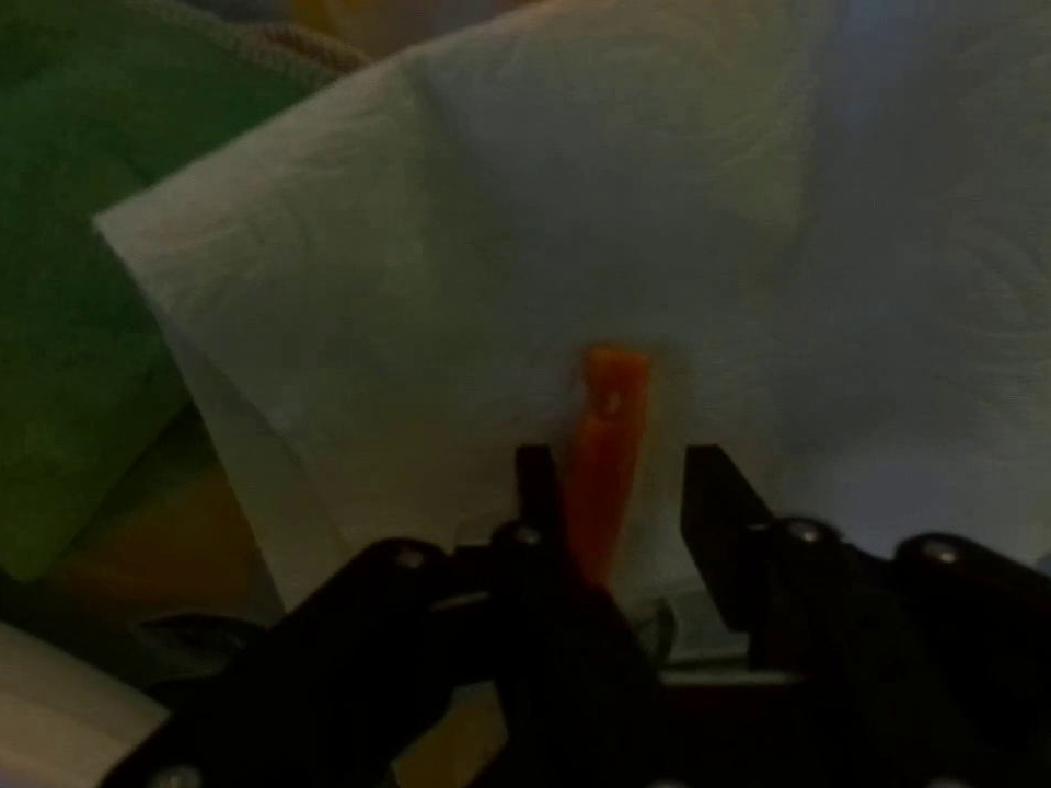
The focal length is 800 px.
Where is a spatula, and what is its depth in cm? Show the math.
Pixel: (611, 426)
Opposite edges: (563, 456), (635, 472)
Apparent size = sqrt((635 - 563)^2 + (472 - 456)^2) = 74 px
Real size: about 1.4 cm
Distance from the camera = focal length * real size / apparent size = 800 * 1.4 / 74 = 15.1 cm
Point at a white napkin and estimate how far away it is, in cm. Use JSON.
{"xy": [760, 275], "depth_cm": 14.3}
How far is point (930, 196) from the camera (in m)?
0.14
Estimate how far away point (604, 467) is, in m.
0.16
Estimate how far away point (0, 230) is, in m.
0.14
